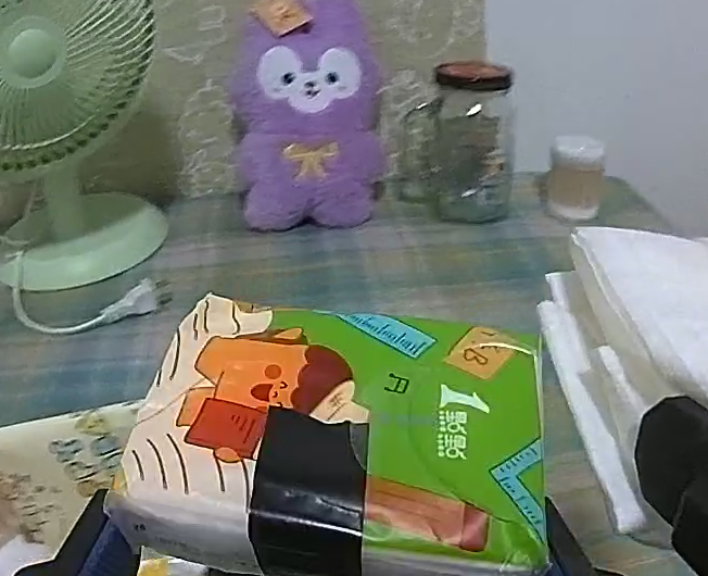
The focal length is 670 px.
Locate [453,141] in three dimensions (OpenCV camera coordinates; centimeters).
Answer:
(9.0, -13.2, 59.1)

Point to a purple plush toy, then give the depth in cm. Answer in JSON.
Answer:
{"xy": [304, 116], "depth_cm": 57.5}

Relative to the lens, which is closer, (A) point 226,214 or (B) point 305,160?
(B) point 305,160

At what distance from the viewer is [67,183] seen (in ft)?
1.83

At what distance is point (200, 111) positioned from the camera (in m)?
0.66

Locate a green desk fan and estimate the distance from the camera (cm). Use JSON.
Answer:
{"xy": [22, 77], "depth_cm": 40.8}

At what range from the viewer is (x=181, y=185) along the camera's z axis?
2.268 ft

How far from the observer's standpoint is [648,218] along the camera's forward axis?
2.075 feet

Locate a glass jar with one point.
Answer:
(471, 142)

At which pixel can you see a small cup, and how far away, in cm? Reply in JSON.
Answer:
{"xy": [578, 175], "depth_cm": 60.7}

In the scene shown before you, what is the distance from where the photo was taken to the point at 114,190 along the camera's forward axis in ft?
2.24

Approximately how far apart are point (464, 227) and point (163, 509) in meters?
0.54

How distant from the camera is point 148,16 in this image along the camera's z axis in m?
0.46

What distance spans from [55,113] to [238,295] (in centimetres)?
19.9

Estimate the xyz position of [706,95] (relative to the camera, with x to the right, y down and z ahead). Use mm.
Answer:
(427, -237, 706)

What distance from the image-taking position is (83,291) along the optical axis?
1.736 ft

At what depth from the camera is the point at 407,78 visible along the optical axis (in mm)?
666

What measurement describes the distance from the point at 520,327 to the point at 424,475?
0.38m

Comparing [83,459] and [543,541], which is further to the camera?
[83,459]

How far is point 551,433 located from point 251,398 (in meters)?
0.30

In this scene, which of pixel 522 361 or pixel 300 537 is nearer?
pixel 300 537
